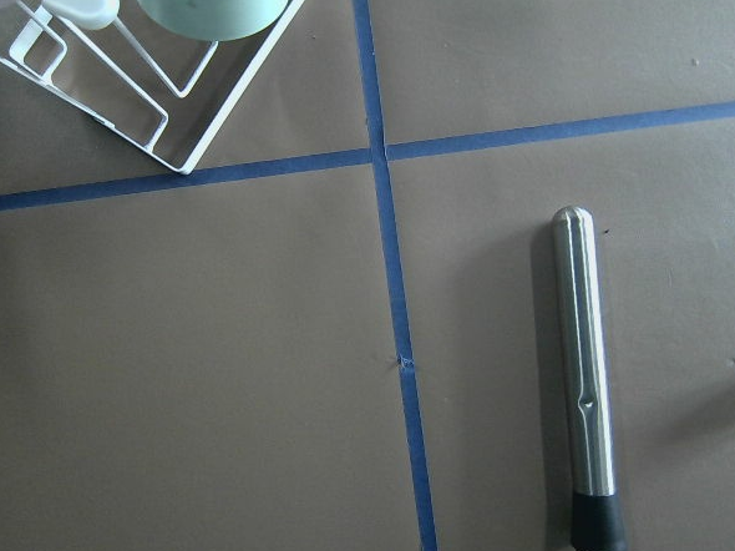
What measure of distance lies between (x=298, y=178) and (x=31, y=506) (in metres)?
0.27

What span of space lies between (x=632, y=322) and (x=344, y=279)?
183 mm

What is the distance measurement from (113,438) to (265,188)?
0.18 metres

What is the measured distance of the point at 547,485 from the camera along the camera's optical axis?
0.37m

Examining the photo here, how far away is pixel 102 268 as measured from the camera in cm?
36.1

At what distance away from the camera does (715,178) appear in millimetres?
369

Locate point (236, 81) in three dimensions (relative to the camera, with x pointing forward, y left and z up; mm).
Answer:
(360, 82, 121)

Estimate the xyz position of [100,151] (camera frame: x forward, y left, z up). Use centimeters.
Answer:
(36.0, 16.8, 7.8)

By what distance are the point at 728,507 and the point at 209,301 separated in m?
0.35

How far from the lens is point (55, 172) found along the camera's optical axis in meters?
0.36

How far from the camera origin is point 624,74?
1.206 feet

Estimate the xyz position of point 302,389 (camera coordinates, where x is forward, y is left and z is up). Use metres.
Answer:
(0.364, 0.041, -0.072)

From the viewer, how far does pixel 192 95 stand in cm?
35.9

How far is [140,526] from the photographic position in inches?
14.25

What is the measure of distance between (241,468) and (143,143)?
0.21m

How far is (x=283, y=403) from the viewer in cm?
36.4

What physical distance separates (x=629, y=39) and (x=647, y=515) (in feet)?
0.99

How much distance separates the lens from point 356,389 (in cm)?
36.5
